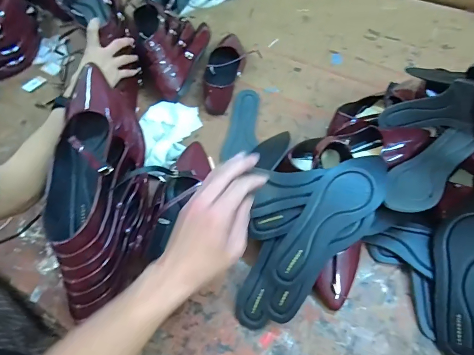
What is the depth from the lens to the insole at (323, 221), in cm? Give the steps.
Opposite edges: (377, 156), (296, 284)
Actual size parallel to the image plane ≈ 21.9 cm
Apparent size = √((377 - 296)² + (284 - 156)²) = 151 px
Focal length ≈ 320 px
Distance = focal length × actual size / apparent size = 320 × 21.9 / 151 = 46.4 cm
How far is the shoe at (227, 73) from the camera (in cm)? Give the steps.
Opposite edges: (256, 50), (212, 115)
Actual size parallel to the image plane ≈ 18.1 cm
Apparent size = √((256 - 212)² + (115 - 50)²) = 78 px
Distance = focal length × actual size / apparent size = 320 × 18.1 / 78 = 74.3 cm
